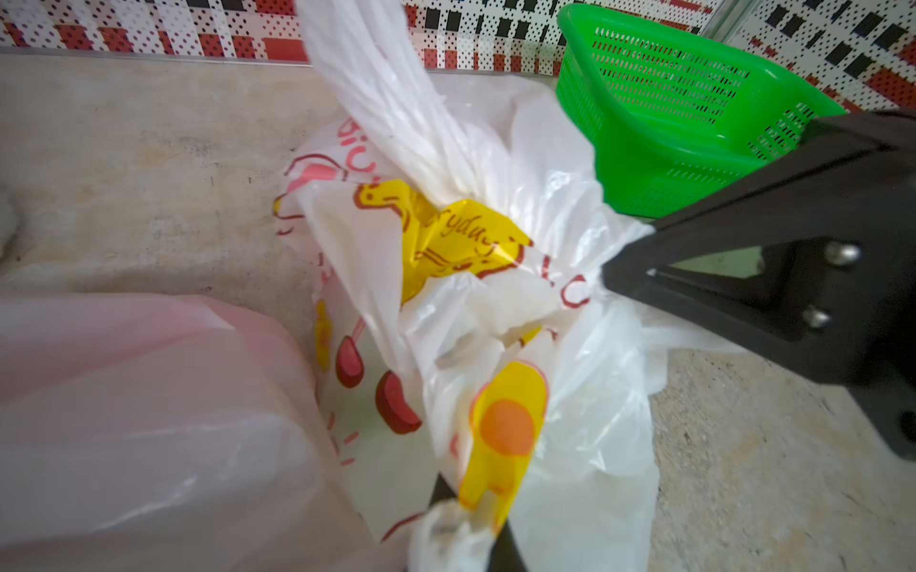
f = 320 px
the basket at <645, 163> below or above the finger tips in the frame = above
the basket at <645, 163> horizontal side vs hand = right
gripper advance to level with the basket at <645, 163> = 22.6 centimeters
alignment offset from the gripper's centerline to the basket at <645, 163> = right: 15.7 centimeters, then up: 4.9 centimeters
